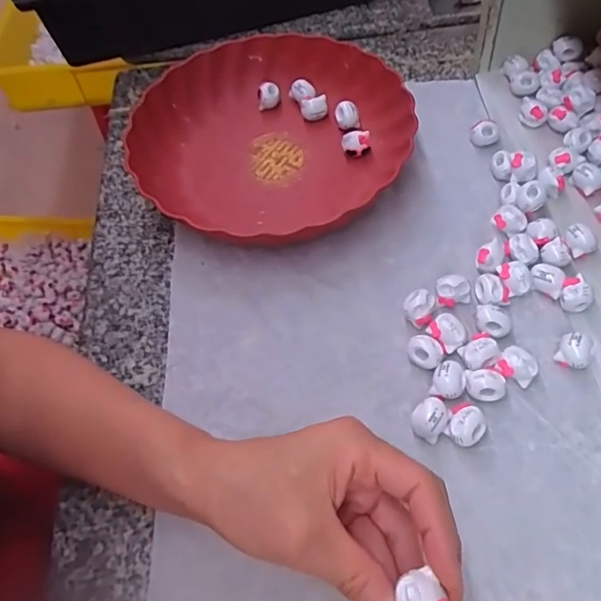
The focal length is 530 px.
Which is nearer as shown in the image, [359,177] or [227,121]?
[359,177]

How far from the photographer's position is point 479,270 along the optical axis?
1.312 feet

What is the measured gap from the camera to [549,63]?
1.545ft

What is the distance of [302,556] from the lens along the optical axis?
0.764 ft

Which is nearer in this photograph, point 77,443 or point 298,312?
point 77,443

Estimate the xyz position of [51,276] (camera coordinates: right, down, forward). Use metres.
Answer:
(-0.551, -0.057, 1.234)

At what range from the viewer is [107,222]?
0.481m

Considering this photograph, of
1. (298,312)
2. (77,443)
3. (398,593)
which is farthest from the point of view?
(298,312)

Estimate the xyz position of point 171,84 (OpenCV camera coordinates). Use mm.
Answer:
(-124, -210, 514)

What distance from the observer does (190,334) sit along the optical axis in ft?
1.345

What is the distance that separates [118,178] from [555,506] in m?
0.442

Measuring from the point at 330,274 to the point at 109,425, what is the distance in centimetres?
19.3

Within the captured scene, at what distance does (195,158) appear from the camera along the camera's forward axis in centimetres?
50.0

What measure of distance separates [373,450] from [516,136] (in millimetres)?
350

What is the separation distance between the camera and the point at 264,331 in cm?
40.2

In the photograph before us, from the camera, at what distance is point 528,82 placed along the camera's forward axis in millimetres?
468

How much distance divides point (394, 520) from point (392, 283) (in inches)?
7.47

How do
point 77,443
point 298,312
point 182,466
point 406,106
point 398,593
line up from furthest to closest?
1. point 406,106
2. point 298,312
3. point 77,443
4. point 182,466
5. point 398,593

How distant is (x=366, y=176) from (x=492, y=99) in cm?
15.2

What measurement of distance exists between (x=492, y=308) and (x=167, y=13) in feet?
1.476

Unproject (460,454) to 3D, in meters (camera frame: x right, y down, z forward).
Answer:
(0.103, 0.098, 0.343)

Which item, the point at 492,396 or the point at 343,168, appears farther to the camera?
the point at 343,168

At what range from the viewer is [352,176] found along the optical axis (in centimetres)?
47.8
